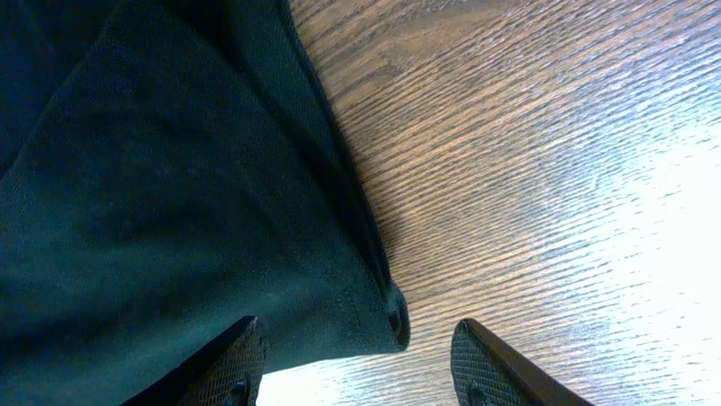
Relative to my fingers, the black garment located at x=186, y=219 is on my left.
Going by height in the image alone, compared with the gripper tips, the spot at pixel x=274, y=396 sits lower.
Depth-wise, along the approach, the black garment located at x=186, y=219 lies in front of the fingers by 61 millimeters.
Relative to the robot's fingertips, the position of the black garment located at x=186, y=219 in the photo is higher.
